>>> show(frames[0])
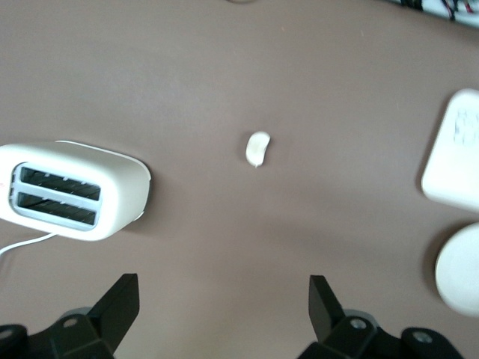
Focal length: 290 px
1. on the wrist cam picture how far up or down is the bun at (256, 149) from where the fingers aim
9.1 cm up
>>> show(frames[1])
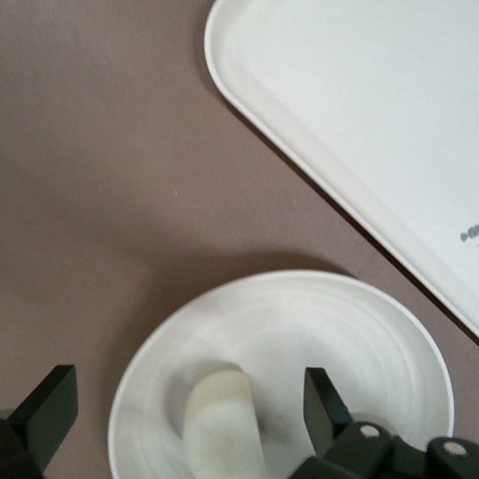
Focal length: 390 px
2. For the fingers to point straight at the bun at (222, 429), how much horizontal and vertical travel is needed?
1.4 cm to the right; 3.7 cm down
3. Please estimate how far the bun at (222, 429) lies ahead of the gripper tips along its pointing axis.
3.2 cm
